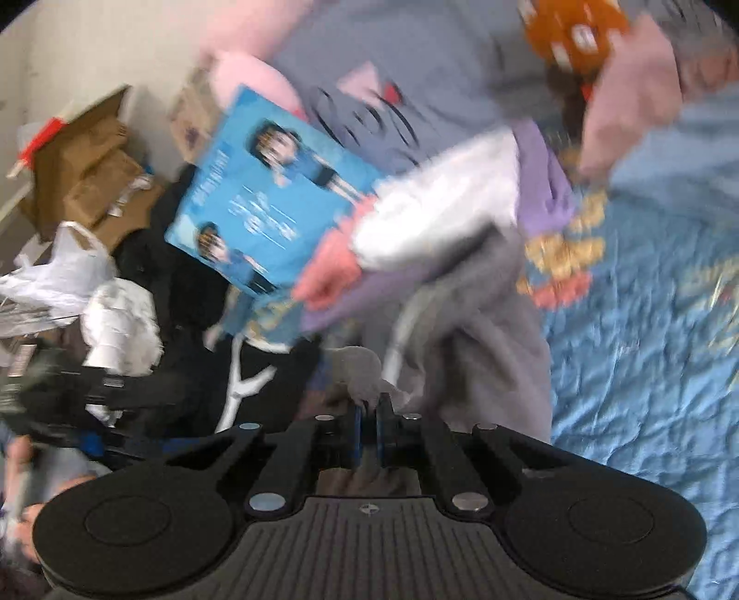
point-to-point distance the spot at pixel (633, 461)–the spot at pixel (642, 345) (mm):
76
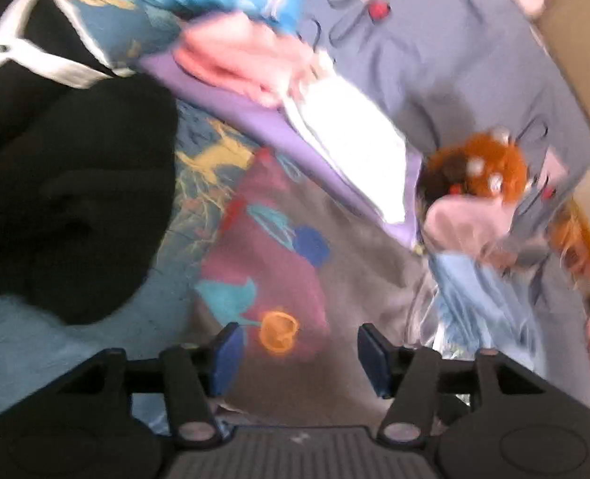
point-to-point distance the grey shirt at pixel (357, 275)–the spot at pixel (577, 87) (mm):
798
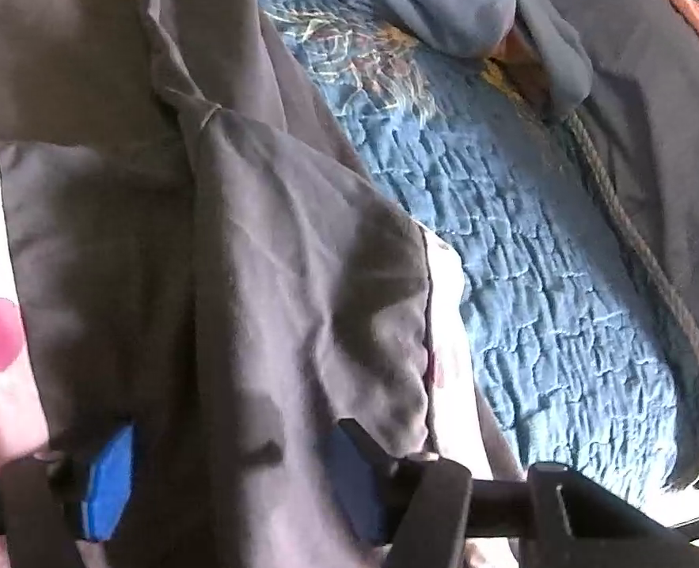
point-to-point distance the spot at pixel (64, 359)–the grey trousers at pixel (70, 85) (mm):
102
